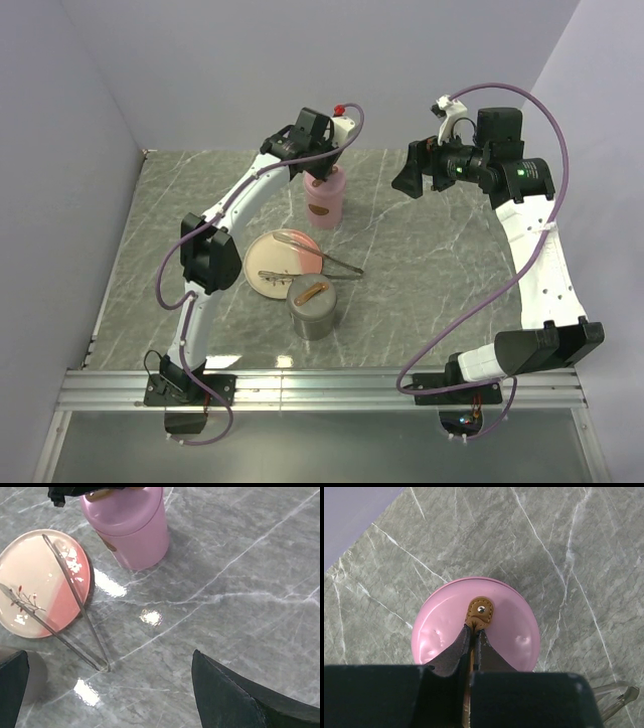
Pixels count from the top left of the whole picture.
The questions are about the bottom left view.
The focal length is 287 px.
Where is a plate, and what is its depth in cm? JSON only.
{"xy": [25, 566], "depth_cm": 55.4}
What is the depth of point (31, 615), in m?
0.519
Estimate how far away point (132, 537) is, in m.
0.385
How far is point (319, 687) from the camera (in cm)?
41.5
